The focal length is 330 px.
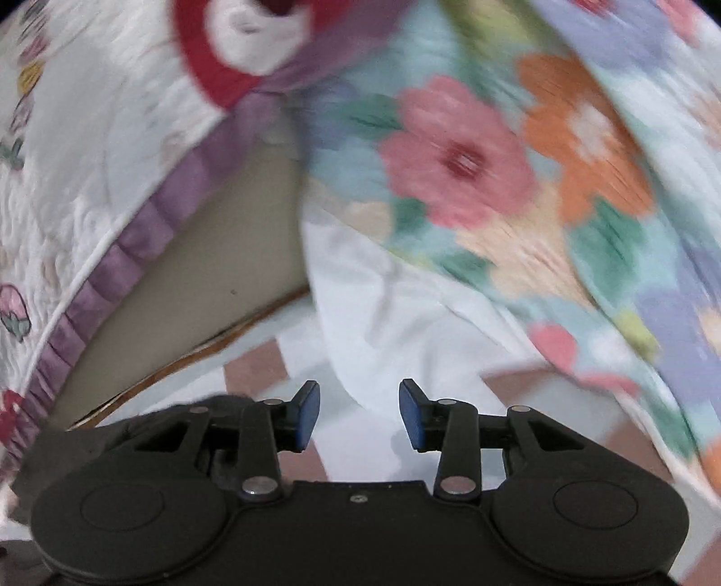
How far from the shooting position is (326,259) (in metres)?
0.322

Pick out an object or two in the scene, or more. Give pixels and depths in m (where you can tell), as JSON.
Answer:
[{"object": "white underside", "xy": [397, 316], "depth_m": 0.299}, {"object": "floral quilt", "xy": [496, 171], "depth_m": 0.285}, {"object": "beige wall panel", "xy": [216, 253], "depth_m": 0.323}, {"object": "sweater", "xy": [149, 417]}]

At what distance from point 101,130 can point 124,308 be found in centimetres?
18.6

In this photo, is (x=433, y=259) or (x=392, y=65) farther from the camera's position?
(x=433, y=259)

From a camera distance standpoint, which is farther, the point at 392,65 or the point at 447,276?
the point at 447,276

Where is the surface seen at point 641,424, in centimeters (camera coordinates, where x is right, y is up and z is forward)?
(19.3, -7.4, 16.3)

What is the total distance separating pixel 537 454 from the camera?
0.212 ft

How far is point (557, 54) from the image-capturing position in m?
0.181

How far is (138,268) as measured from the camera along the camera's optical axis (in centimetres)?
27.1

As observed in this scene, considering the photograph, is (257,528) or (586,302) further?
(586,302)

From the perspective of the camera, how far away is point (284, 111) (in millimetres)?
239

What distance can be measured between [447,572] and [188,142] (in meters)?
0.297

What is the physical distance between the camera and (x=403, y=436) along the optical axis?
0.233 meters

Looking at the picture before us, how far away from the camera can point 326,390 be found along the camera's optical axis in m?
0.283

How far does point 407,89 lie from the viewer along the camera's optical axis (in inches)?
9.68

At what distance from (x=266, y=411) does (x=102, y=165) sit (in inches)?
11.41

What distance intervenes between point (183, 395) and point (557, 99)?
1.557 feet

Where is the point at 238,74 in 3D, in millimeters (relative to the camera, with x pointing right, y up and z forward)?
(-92, 184, 201)
